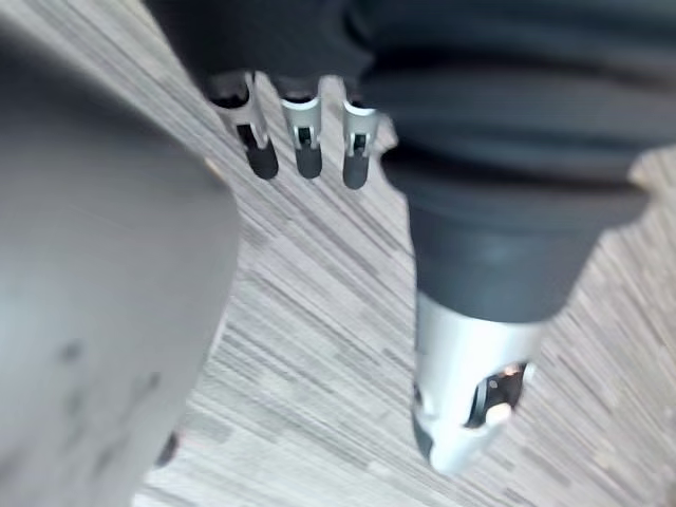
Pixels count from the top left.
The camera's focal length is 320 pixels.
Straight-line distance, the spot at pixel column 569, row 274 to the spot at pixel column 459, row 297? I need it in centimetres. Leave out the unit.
3.1
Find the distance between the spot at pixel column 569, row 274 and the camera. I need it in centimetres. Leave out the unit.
7.9
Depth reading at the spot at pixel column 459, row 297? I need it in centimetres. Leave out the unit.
7.0
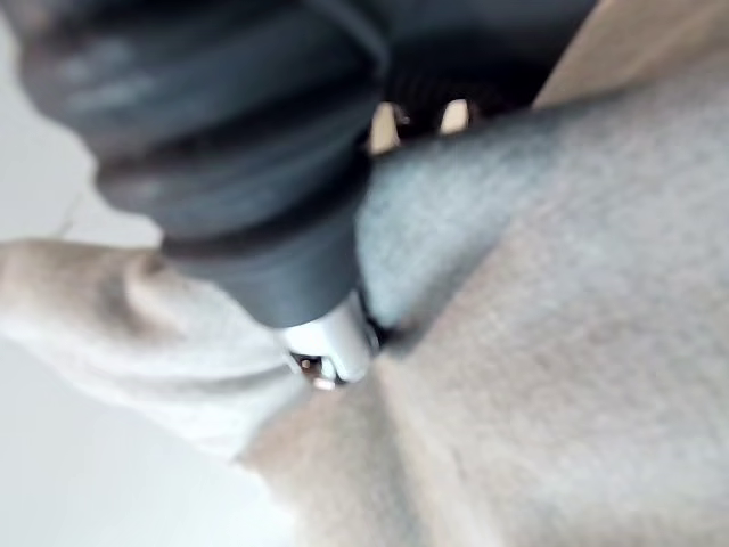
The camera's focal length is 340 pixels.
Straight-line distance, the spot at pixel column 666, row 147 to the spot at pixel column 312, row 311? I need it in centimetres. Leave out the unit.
7.1
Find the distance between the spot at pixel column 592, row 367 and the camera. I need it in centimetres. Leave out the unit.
6.6
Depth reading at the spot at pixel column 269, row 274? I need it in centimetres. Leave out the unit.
6.6
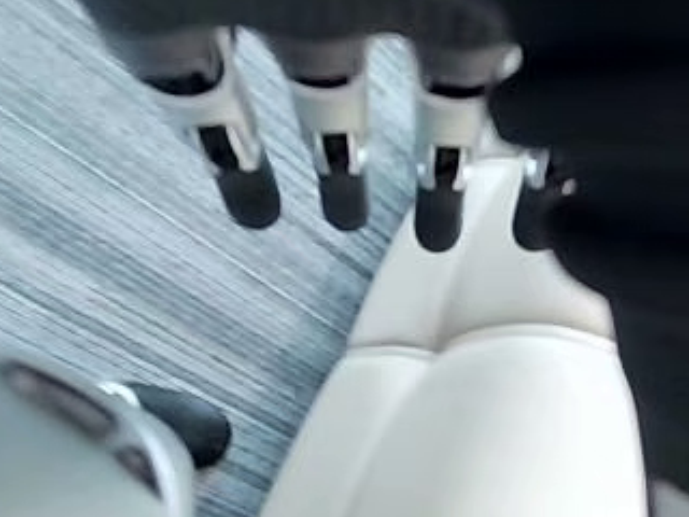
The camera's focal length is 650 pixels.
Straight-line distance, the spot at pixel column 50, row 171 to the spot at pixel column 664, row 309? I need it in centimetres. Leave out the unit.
55.2
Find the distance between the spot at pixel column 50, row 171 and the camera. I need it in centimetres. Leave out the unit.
54.5
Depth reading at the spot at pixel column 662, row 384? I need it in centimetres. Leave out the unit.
6.1
